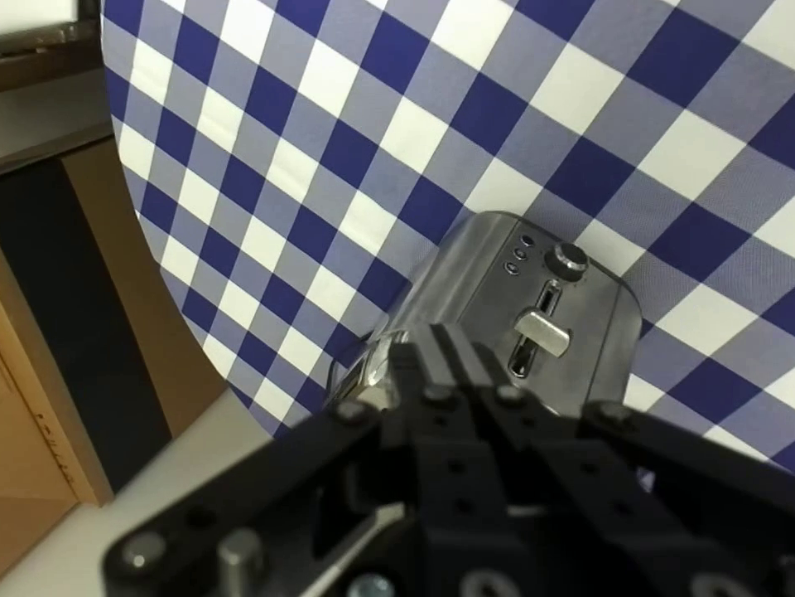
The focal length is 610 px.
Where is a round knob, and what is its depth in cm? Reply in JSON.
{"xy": [566, 258], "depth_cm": 40.7}
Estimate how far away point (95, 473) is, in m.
1.03
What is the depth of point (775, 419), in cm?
44.1
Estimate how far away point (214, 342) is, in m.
0.71
